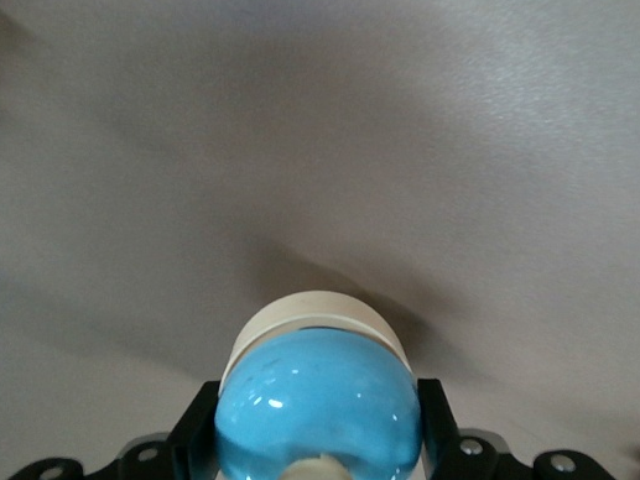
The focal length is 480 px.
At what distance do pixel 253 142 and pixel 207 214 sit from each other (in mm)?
28

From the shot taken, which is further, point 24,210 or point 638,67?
point 24,210

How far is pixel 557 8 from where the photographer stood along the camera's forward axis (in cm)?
12.4

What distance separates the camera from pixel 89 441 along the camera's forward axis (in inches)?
7.67

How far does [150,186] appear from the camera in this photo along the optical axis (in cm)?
15.5

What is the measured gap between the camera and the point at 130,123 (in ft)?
0.486

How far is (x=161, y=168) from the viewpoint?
152 mm

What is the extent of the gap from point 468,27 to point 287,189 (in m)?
0.070

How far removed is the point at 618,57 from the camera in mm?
126

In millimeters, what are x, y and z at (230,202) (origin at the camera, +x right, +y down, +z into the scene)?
(-28, -12, 154)

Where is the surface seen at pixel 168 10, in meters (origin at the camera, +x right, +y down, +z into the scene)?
(-0.042, -0.065, 0.135)

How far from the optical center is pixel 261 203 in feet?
0.501

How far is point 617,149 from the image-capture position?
0.135 m

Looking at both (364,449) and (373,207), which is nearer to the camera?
(364,449)

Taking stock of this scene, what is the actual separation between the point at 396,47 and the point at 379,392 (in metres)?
0.094

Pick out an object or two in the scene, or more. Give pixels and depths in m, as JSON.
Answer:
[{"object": "glossy blue bell", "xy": [320, 422], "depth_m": 0.117}]

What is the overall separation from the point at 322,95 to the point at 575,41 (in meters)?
0.072
